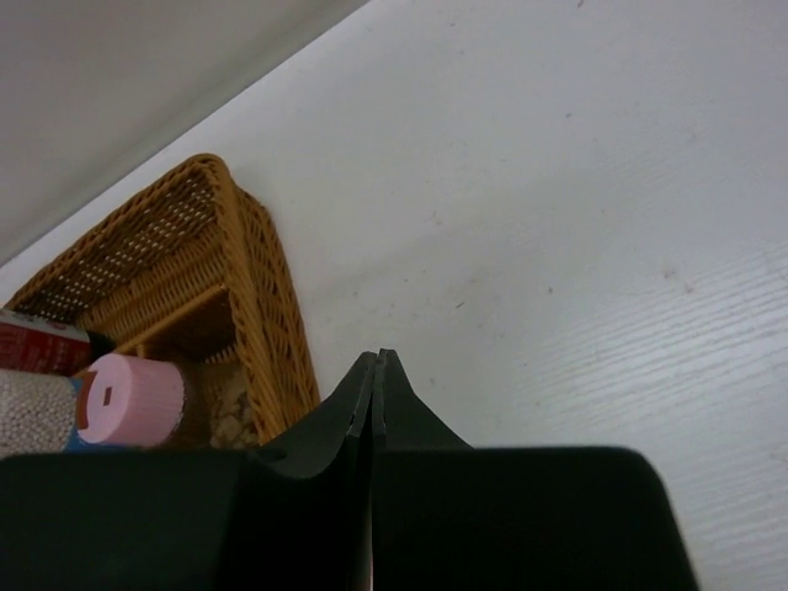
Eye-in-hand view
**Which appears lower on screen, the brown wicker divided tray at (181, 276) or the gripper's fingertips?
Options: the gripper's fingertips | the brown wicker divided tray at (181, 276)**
the gripper's fingertips

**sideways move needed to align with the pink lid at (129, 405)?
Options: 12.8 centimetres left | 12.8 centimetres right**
12.8 centimetres left

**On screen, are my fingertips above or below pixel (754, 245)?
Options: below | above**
below

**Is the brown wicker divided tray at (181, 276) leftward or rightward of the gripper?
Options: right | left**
left

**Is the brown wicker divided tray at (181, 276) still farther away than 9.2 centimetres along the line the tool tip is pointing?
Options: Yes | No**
Yes

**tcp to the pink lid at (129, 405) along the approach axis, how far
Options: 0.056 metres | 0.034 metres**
0.034 metres

